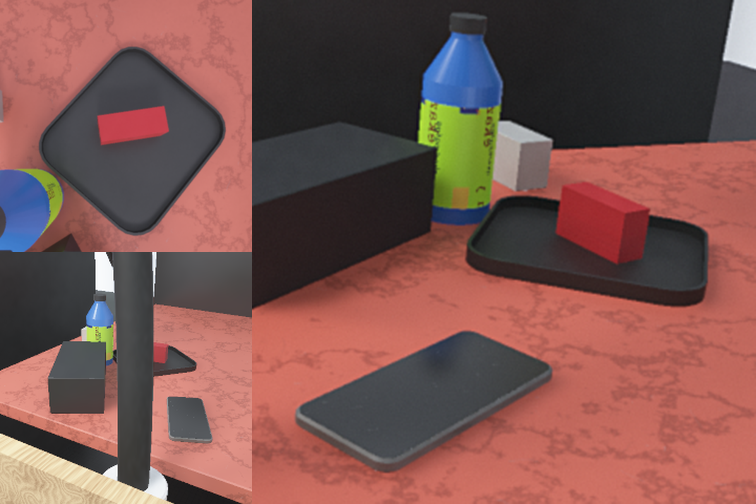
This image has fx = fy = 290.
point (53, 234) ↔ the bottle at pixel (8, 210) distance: 6in
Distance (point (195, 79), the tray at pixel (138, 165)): 5in
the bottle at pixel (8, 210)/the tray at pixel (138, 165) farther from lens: the tray
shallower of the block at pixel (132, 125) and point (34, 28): the block at pixel (132, 125)
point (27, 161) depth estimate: 14in
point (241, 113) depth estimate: 15in
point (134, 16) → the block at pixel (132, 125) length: 6in
